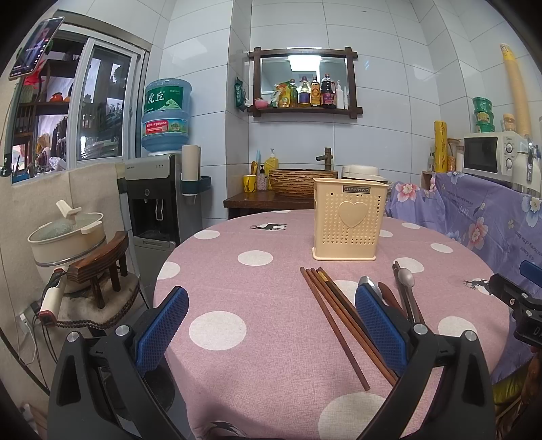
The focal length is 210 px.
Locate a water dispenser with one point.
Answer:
[159, 190]

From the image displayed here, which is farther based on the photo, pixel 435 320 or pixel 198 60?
pixel 198 60

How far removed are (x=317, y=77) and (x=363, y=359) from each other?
61.67 inches

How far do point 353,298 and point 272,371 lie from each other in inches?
6.57

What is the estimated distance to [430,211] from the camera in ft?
2.692

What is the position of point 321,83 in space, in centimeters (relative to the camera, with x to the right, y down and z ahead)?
(32.3, -93.8, 109.3)

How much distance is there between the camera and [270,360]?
0.595 feet

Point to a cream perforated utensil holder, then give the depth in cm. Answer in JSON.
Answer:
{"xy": [350, 222], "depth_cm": 37.0}

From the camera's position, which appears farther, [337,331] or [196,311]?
[196,311]

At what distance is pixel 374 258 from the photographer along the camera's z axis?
1.271 ft

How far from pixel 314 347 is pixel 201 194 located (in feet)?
3.536

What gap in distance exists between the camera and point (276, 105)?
1188 mm

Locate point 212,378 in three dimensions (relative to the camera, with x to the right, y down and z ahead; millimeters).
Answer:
(-57, 145, 154)

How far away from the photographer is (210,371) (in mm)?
162

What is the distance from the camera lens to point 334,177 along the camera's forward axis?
3.371 feet

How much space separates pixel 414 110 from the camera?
1071 millimetres

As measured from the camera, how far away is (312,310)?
25.8 centimetres

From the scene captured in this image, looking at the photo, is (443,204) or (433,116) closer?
(443,204)

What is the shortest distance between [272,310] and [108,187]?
1.005 m

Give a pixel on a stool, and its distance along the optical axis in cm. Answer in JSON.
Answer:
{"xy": [100, 260], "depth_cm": 34.1}

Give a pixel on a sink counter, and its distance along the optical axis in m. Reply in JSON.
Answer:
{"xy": [298, 183], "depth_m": 0.989}
